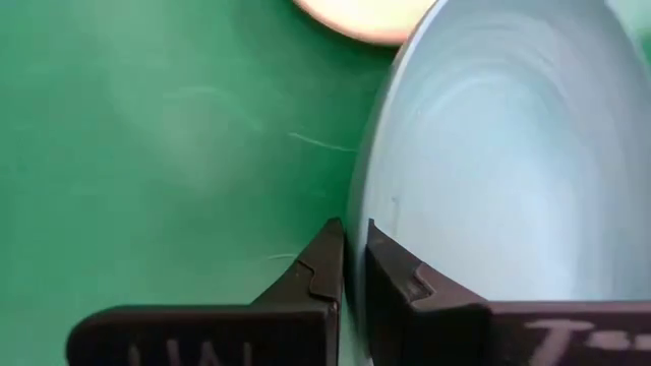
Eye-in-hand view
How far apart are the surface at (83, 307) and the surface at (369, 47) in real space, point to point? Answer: About 21.1 cm.
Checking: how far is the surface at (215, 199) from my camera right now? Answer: About 18.1 cm.
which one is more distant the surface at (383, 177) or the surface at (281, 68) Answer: The surface at (281, 68).
